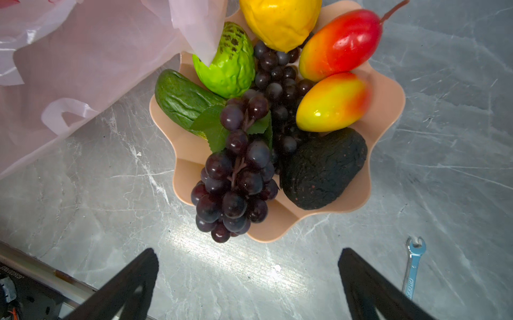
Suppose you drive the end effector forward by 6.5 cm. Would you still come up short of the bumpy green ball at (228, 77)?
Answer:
yes
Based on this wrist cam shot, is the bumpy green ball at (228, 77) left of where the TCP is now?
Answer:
yes
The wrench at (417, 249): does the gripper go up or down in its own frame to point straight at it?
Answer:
For pointing at the wrench at (417, 249), the required vertical shift in the gripper's own frame is down.
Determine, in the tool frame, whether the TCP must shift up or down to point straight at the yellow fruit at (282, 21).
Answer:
To aim directly at the yellow fruit at (282, 21), the end effector must shift, in its own frame, up.
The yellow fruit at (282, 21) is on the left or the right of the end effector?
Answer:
Horizontally, the yellow fruit at (282, 21) is offset from the gripper to the right.
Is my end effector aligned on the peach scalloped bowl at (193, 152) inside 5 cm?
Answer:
no
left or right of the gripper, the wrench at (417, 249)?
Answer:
For alignment with the wrench at (417, 249), the direction of travel is right.
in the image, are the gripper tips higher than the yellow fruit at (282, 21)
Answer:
No.
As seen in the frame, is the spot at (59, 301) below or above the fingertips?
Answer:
The spot at (59, 301) appears below the fingertips in the frame.
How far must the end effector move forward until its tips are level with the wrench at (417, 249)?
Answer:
In the pointing direction, the distance still to close between the jaws and the wrench at (417, 249) is 0.079 m.
